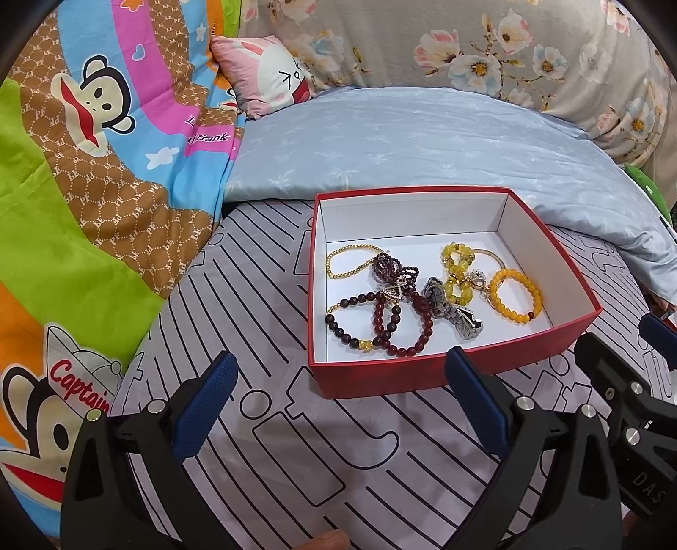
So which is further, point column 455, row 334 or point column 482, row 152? point column 482, row 152
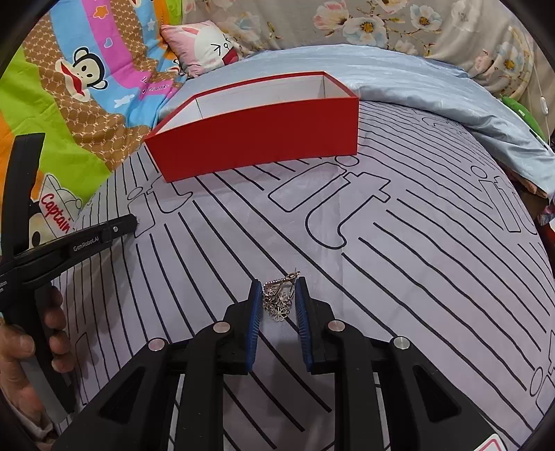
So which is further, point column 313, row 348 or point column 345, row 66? point column 345, row 66
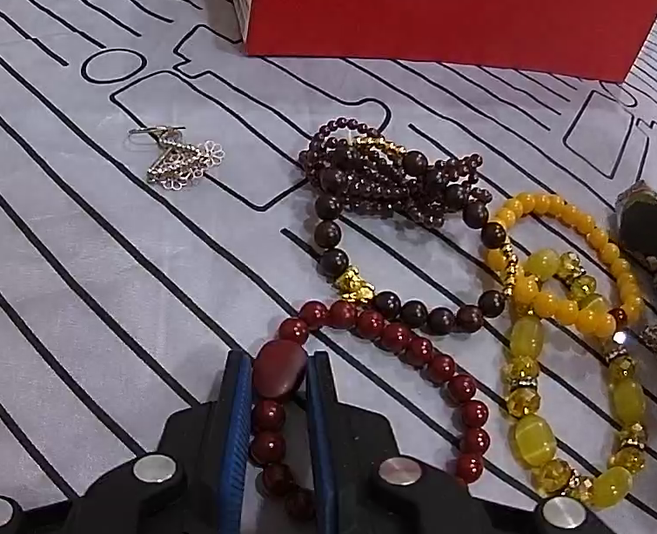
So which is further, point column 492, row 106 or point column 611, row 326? point column 492, row 106
